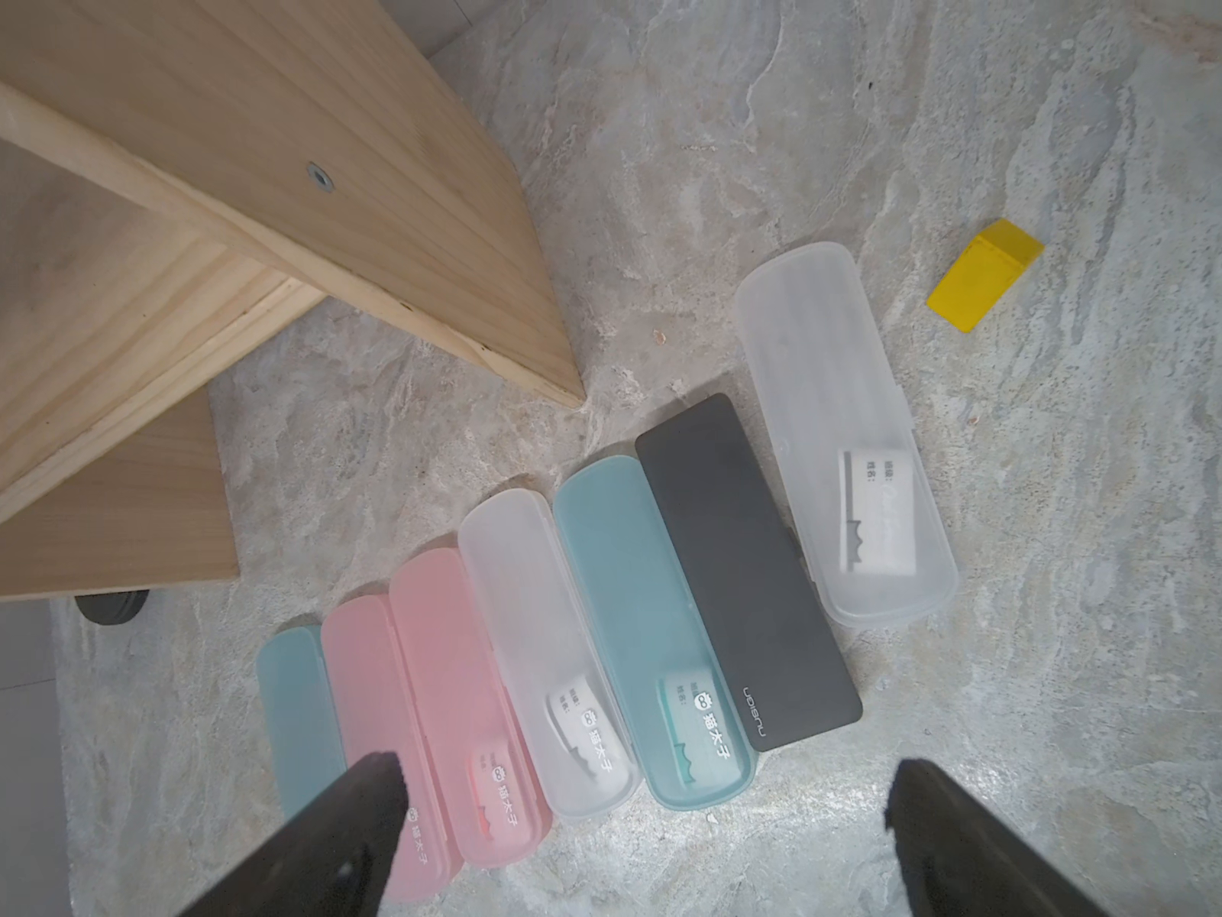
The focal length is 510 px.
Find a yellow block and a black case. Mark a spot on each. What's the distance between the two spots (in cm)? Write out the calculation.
Yellow block: at (1004, 250), depth ≈ 27.4 cm
Black case: at (790, 685), depth ≈ 30.5 cm
Difference in the image plane ≈ 25.1 cm
Depth difference = 30.5 - 27.4 = 3.1 cm
Straight-line distance = sqrt(difference in the image plane^2 + depth difference^2) = sqrt(25.1^2 + 3.1^2) = 25.3 cm
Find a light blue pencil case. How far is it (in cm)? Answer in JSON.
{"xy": [699, 759], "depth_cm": 32.8}
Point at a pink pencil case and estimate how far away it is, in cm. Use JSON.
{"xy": [500, 816], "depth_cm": 38.7}
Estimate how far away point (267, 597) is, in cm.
48.4
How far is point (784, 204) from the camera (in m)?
0.342
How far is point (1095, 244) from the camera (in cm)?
28.3
